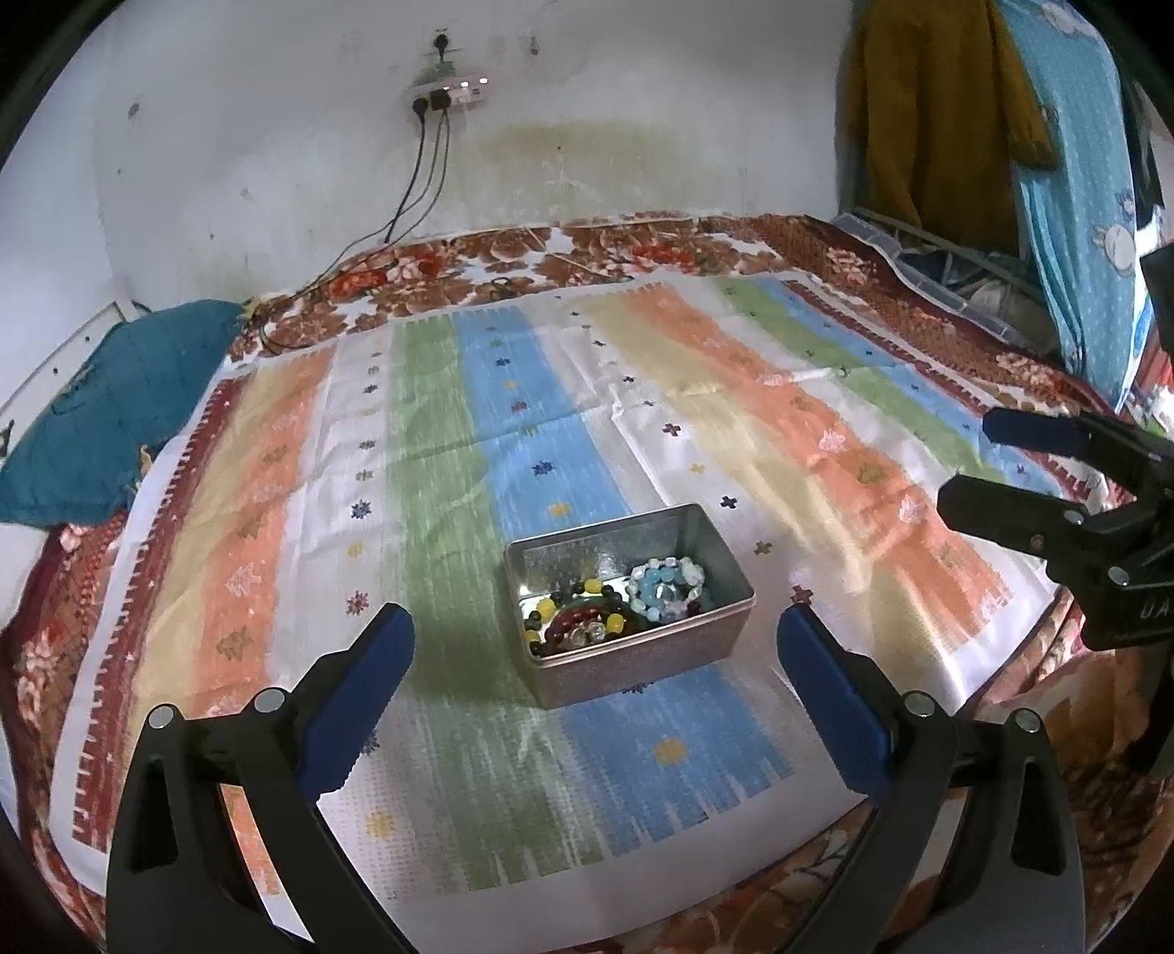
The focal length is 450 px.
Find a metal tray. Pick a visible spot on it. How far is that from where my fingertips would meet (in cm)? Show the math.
Where the fingertips would meet: pixel (594, 602), depth ≈ 13.1 cm
Metal tray: pixel (605, 551), depth ≈ 32.1 cm
Ahead = object depth - fingertip depth = 32.1 - 13.1 = 19.0 cm
Right of the fingertips ≈ 0.8 cm
Down from the fingertips ≈ 1.3 cm
Total distance = √(ahead² + right² + down²) = √(19.0² + 0.8² + 1.3²) = 19.1 cm
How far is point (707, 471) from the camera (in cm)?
43.2
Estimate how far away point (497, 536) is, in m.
0.381
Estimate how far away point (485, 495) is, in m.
0.420
